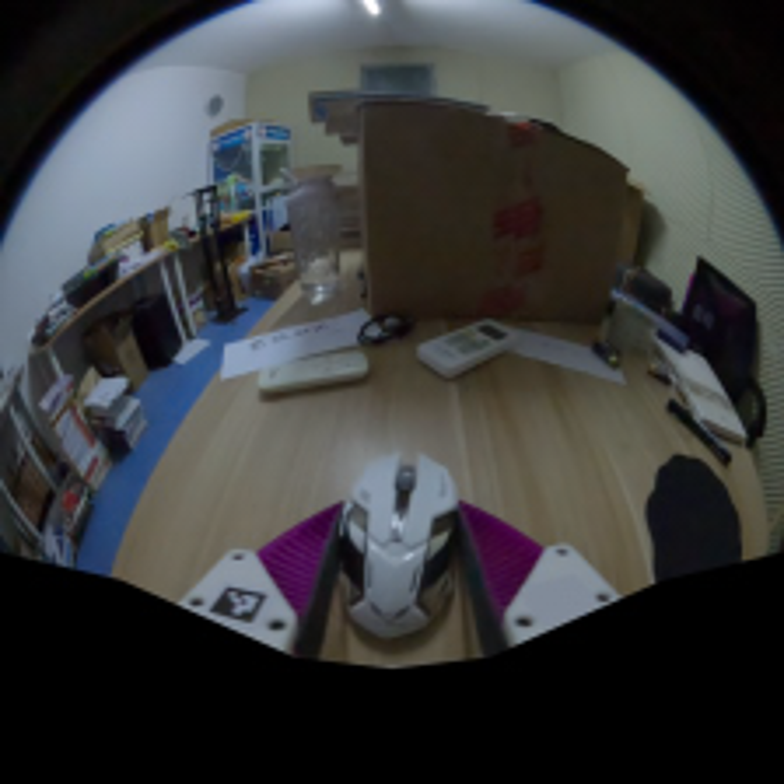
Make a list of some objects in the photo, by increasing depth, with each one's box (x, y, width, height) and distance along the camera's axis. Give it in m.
- white remote control: [259, 350, 109, 46], 0.321 m
- brown cardboard box: [357, 102, 269, 220], 0.330 m
- white electronic device: [416, 318, 102, 60], 0.339 m
- white paper sheet: [511, 329, 115, 56], 0.358 m
- white paper sheet: [220, 308, 151, 70], 0.372 m
- black cable: [357, 315, 56, 31], 0.394 m
- clear glass vase: [287, 175, 53, 129], 0.395 m
- brown cardboard box: [252, 256, 46, 45], 2.342 m

